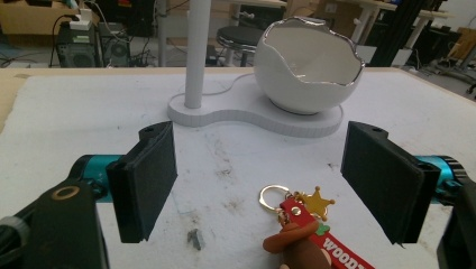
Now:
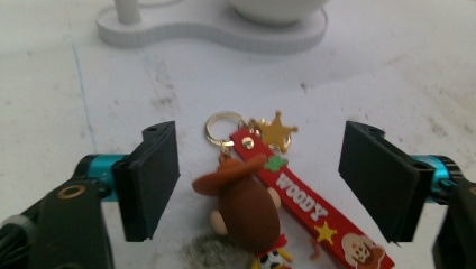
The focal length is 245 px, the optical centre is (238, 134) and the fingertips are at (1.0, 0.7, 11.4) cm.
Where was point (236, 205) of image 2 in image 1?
[301, 260]
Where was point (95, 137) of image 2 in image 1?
[176, 199]
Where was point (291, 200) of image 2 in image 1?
[337, 259]
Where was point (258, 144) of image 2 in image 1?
[305, 212]
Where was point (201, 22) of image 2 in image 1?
[246, 110]
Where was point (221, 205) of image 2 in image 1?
[287, 261]
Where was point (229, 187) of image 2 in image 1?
[293, 246]
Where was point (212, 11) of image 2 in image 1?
[254, 101]
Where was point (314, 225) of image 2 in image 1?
out of view
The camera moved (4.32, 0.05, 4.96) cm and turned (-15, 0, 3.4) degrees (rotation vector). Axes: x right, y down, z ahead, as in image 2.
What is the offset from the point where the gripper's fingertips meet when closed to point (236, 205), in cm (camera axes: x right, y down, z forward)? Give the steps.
In image 1: (301, 260)
Lens distortion: small
With the camera's turn undone = (301, 260) rotated by (15, 0, -3.4) degrees = (300, 184)
Parallax in x = 300 − 236 = 64 px
Pixels from centre = 300 − 238 = 62 px
Depth = (focal length × move right − pixels from centre × move ahead) ÷ parallax = (245 × 4.32 − 62 × 4.96) ÷ 64 = (1058.4 − 307.52) ÷ 64 = 750.88 ÷ 64 = 11.7 cm
Right of the camera = (x − centre x) × depth ÷ focal length = (236 − 238) × 11.7 ÷ 245 = -0.1 cm
Down from the camera = (y − centre y) × depth ÷ focal length = (205 − 134) × 11.7 ÷ 245 = 3.4 cm
Offset = (right, down, depth) − fingertips = (-0.1, 3.4, 11.7) − (1.0, 0.7, 11.4) = (-1.1, 2.7, 0.3) cm
Between the fingers? no
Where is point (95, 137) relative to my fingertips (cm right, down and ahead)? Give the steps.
In image 1: (176, 199)
Lens distortion: small
With the camera's turn undone = (176, 199) rotated by (15, 0, -3.4) degrees = (180, 137)
Parallax in x = 180 − 95 = 85 px
Pixels from centre = 180 − 238 = -58 px
Depth = (focal length × move right − pixels from centre × move ahead) ÷ parallax = (245 × 4.32 − (-58) × 4.96) ÷ 85 = (1058.4 − (-287.68)) ÷ 85 = 1346.08 ÷ 85 = 15.8 cm
Right of the camera = (x − centre x) × depth ÷ focal length = (95 − 238) × 15.8 ÷ 245 = -9.2 cm
Down from the camera = (y − centre y) × depth ÷ focal length = (137 − 134) × 15.8 ÷ 245 = 0.2 cm
Offset = (right, down, depth) − fingertips = (-9.2, 0.2, 15.8) − (1.0, 0.7, 11.4) = (-10.2, -0.5, 4.4) cm
Between the fingers? no
